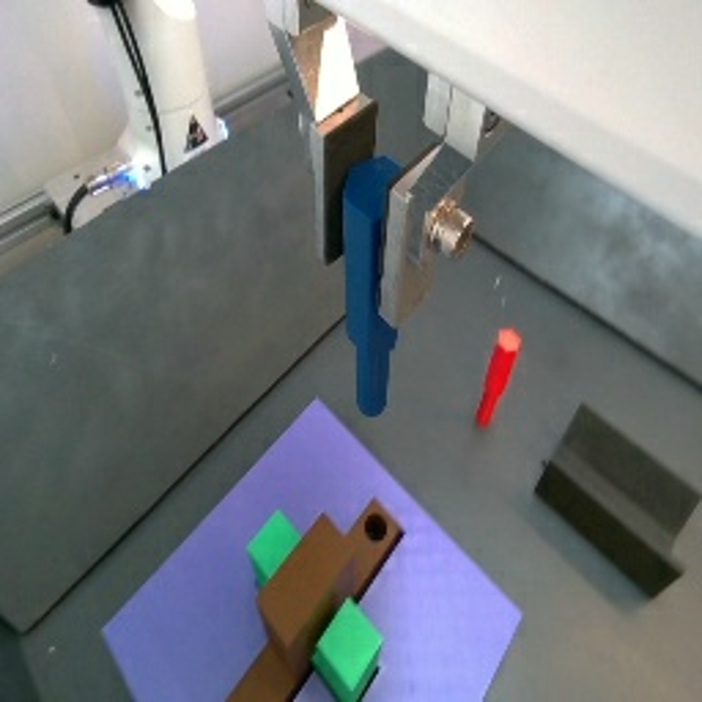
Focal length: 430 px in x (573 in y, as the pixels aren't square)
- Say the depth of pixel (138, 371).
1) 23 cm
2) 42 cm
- 2
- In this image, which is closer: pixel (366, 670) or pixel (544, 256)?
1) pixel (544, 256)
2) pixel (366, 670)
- 2
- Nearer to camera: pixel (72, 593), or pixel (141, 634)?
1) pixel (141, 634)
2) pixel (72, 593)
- 1
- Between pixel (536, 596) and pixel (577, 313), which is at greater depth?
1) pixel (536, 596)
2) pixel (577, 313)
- 2
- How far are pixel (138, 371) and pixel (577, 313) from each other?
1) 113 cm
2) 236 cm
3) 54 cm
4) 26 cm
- 3
